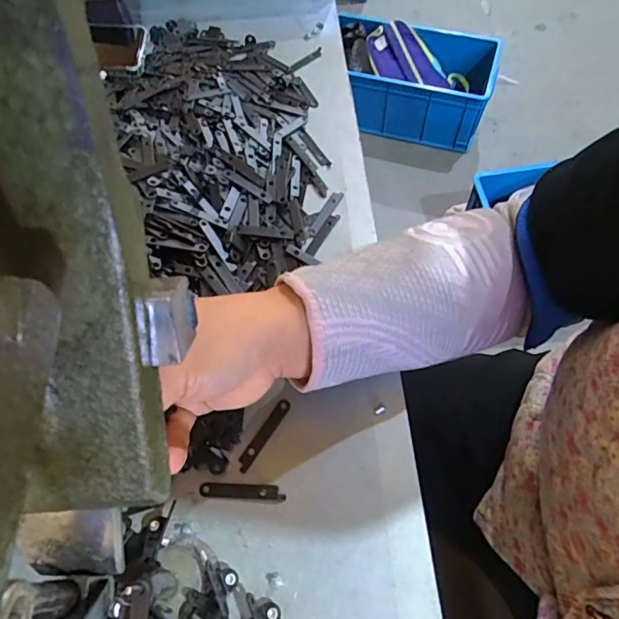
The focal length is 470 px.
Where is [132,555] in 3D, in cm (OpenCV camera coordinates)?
(-10.5, 14.5, 27.8)

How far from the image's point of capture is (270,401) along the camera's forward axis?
0.327m

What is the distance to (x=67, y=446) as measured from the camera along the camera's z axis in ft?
0.436

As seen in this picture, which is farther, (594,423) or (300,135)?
(300,135)

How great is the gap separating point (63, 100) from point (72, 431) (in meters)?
0.086

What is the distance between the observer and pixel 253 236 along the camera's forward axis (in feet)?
1.262

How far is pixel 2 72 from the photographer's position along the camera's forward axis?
0.094m

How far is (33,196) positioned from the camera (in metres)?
0.105

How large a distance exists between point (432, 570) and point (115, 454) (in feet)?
0.728

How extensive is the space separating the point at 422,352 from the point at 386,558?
0.411 ft

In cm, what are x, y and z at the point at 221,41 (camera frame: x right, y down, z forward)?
(-9.8, -29.7, 52.2)

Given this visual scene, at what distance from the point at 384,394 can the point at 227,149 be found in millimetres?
259

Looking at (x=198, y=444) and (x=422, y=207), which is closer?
(x=198, y=444)

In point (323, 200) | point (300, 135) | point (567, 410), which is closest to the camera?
point (567, 410)

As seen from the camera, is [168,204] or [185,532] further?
[168,204]

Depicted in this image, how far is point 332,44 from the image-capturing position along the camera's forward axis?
1.732 feet

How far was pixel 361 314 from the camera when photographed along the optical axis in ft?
0.888

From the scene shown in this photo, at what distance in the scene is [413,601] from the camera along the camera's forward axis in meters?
0.270

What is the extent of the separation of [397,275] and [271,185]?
17.1cm

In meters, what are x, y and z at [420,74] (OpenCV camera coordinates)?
(0.391, -0.826, 1.654)

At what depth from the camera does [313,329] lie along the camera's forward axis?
25.8 cm

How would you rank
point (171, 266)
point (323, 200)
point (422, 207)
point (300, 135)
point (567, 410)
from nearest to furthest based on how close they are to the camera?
point (567, 410) < point (171, 266) < point (323, 200) < point (300, 135) < point (422, 207)

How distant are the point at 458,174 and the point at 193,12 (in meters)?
1.139
